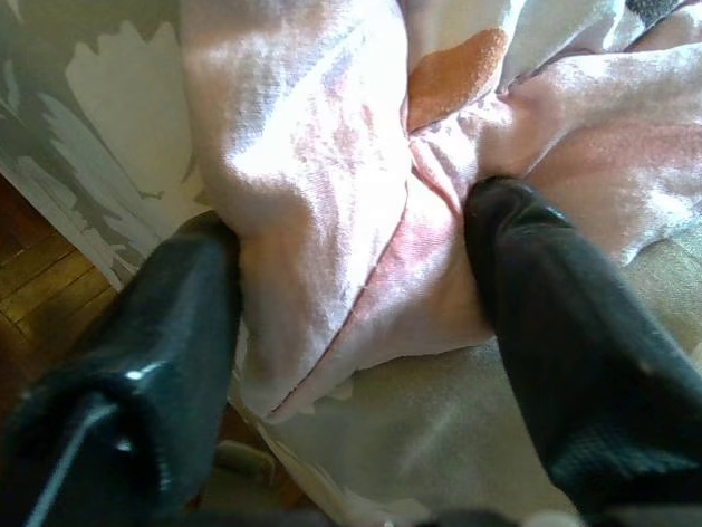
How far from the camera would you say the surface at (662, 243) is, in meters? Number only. 0.10
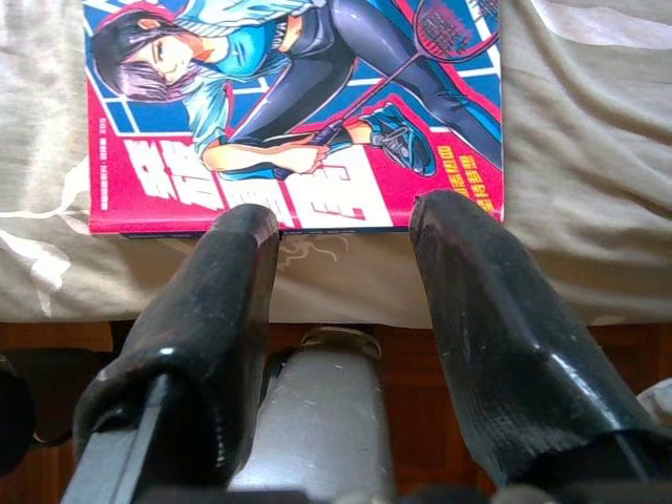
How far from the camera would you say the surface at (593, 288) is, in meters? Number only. 0.22
